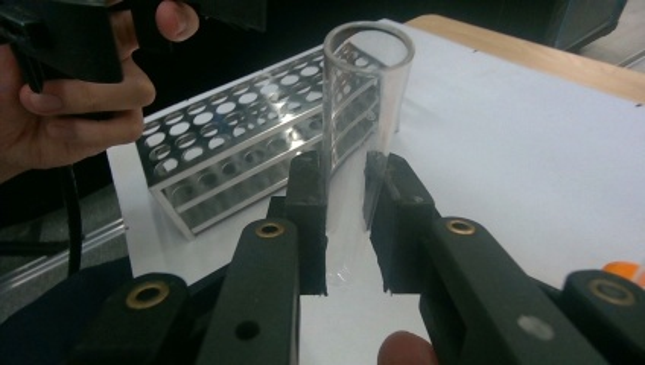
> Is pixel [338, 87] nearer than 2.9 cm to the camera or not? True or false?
false
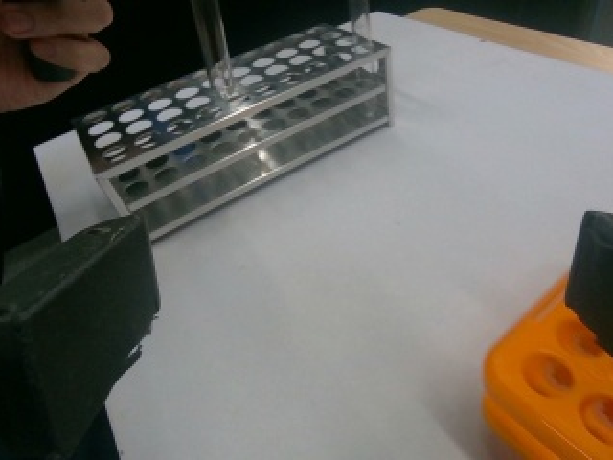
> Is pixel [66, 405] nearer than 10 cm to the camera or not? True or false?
true
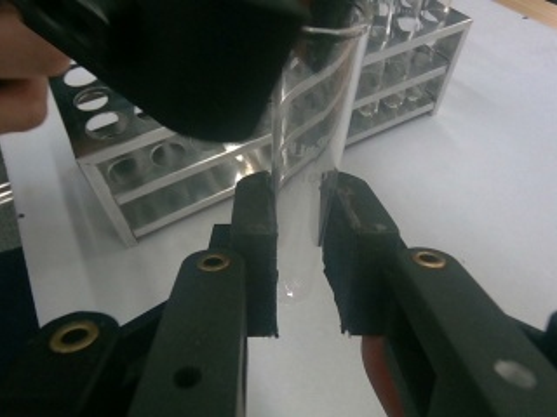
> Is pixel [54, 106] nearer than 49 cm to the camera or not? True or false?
true
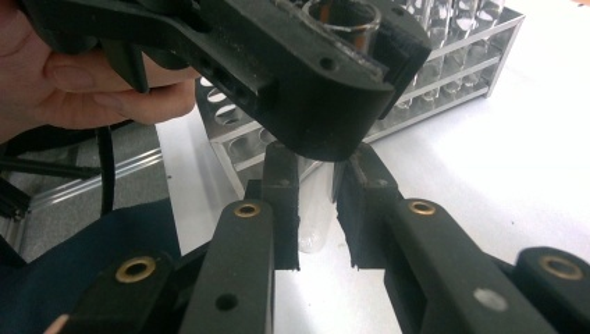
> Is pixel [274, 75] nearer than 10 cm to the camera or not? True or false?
true
